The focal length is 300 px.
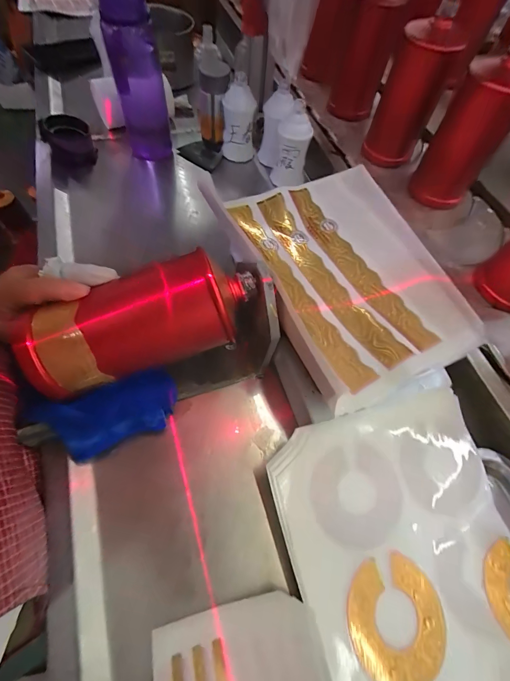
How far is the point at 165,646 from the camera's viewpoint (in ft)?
0.78

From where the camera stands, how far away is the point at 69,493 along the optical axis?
281 millimetres

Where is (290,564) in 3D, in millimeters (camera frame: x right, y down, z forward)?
(31, 196, 260)

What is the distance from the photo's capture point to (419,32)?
16.23 inches

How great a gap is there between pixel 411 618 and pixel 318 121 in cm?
73.4

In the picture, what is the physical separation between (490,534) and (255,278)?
340 mm

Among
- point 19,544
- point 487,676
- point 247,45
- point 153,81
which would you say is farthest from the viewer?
point 247,45

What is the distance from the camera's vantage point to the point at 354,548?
0.27 m

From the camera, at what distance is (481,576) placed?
278mm

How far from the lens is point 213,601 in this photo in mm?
253

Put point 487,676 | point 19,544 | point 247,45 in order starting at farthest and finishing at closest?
1. point 247,45
2. point 487,676
3. point 19,544

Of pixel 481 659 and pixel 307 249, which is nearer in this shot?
pixel 481 659

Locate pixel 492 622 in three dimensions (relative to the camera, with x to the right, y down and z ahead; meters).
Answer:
(0.210, 0.249, 0.262)

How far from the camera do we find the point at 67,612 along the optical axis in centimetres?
24.1

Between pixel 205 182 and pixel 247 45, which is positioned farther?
pixel 247 45

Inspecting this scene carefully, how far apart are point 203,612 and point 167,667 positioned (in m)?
0.04

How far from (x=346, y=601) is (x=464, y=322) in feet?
1.03

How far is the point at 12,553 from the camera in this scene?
18.8cm

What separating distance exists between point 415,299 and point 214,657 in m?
0.40

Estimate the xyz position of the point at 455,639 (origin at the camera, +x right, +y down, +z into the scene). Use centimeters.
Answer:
(17.3, 25.7, 25.6)

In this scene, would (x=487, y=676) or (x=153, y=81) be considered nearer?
(x=487, y=676)

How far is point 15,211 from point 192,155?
998mm

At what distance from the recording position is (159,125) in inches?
21.40
